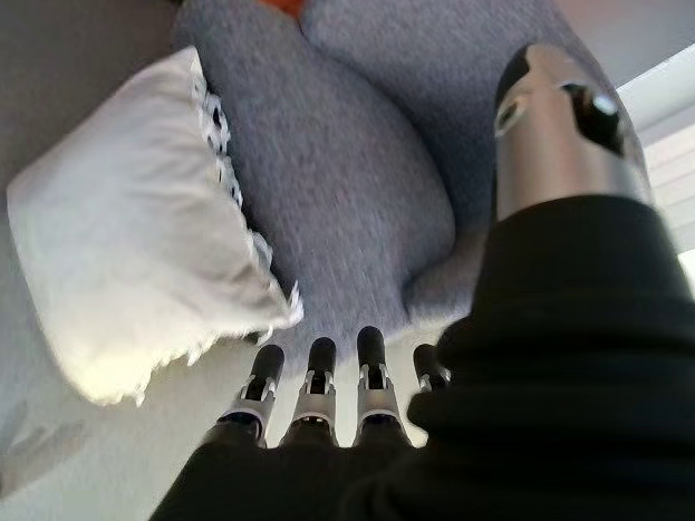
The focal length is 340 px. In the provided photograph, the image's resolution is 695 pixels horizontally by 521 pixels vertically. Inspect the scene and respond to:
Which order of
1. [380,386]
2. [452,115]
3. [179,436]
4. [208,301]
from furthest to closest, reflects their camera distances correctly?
[452,115]
[179,436]
[208,301]
[380,386]

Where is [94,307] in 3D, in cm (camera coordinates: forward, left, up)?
(40.1, 29.6, -5.5)

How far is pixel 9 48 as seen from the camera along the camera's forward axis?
0.611m

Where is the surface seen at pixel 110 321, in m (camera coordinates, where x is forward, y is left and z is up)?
(0.403, 0.278, -0.072)

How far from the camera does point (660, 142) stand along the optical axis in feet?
3.573

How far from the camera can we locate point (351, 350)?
0.427 meters

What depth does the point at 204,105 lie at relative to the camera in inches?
18.29

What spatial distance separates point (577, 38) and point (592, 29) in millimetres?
80

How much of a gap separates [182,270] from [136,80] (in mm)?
249

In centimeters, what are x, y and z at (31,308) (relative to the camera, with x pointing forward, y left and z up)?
(49.4, 45.7, -7.0)

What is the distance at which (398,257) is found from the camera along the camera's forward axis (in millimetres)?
553

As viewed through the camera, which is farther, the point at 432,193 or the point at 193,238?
the point at 432,193

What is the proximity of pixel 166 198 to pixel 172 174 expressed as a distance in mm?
30

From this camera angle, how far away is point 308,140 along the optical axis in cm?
49.8

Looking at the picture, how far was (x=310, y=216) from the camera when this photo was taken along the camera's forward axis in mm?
452

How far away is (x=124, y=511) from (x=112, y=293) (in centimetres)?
33.8

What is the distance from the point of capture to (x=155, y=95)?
416 mm

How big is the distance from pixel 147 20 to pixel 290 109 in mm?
667

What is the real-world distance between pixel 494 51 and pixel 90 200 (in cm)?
78.3

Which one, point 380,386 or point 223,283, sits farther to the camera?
point 223,283

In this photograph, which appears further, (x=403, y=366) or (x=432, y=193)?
(x=403, y=366)

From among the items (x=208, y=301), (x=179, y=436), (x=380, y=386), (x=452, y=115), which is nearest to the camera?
(x=380, y=386)

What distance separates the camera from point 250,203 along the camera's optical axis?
0.454 metres
